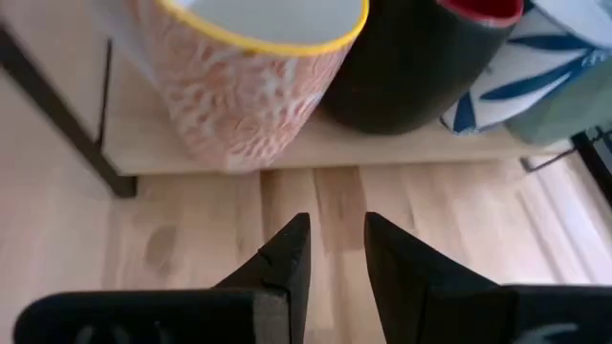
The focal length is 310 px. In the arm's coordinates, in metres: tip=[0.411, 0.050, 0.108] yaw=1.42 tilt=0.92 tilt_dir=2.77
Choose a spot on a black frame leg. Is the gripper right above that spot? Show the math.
Black frame leg: at (24, 72)
Where the gripper would land: (278, 287)
Offset right in the picture ≈ -0.108 m
Offset up in the picture ≈ 0.038 m
Picture right, in the arm's axes = (cos(yaw), sin(yaw)) = (cos(1.42), sin(1.42)) = (0.150, 0.989)
Picture up, in the arm's axes = (-sin(yaw), cos(yaw)) = (-0.989, 0.150)
Move = offset right * picture right + offset up * picture up = -0.108 * (0.150, 0.989) + 0.038 * (-0.989, 0.150) = (-0.054, -0.101) m
New position = tip + move = (0.411, 0.050) + (-0.054, -0.101) = (0.357, -0.051) m
Length of the move = sqrt((-0.054)^2 + (-0.101)^2) = 0.115 m
Lined up (within 0.02 m)? 0.115 >= 0.02, so no
